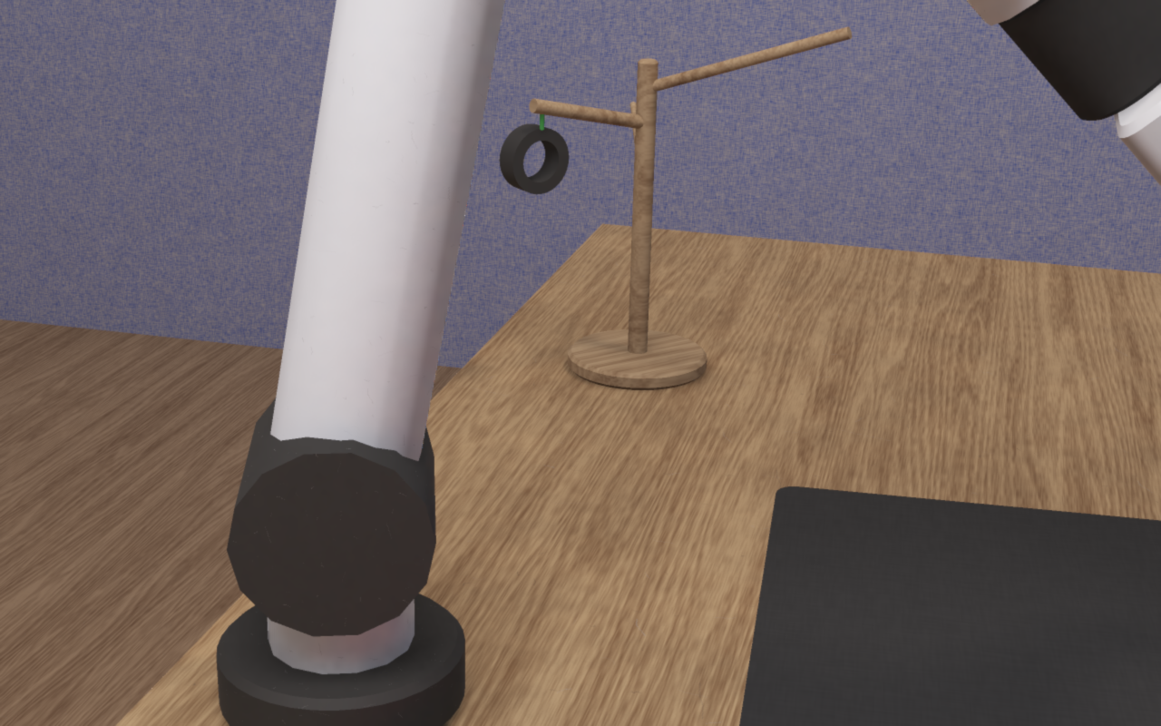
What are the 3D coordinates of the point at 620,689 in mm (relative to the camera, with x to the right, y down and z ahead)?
(21, 173, 848)

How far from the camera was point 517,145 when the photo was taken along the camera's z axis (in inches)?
46.79

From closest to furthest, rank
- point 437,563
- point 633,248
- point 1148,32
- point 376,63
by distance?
point 376,63, point 1148,32, point 437,563, point 633,248

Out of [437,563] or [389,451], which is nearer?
[389,451]

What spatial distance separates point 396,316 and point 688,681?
271mm

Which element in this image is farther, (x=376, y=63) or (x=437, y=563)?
(x=437, y=563)

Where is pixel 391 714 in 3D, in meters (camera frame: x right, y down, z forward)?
(-0.092, 0.171, 0.777)

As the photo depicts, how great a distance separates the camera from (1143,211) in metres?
3.476

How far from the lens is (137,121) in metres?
3.969

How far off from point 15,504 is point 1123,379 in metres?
2.466

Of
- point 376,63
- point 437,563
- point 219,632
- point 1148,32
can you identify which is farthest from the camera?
point 437,563

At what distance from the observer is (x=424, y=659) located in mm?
805

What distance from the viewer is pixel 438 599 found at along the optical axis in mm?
936

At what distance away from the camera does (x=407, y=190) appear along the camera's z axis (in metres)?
0.711

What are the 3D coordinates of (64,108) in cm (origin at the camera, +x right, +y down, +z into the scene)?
(-129.5, -63.9, 400.5)

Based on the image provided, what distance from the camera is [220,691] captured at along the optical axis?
0.805 m

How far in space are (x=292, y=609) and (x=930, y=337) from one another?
797 millimetres

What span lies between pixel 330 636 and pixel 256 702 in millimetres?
47

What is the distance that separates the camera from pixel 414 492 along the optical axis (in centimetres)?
74.3

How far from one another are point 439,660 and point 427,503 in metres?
0.096

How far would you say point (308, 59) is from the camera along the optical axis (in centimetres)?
381.0

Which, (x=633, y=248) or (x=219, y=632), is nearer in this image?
(x=219, y=632)

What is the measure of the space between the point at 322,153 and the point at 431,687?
0.877 ft
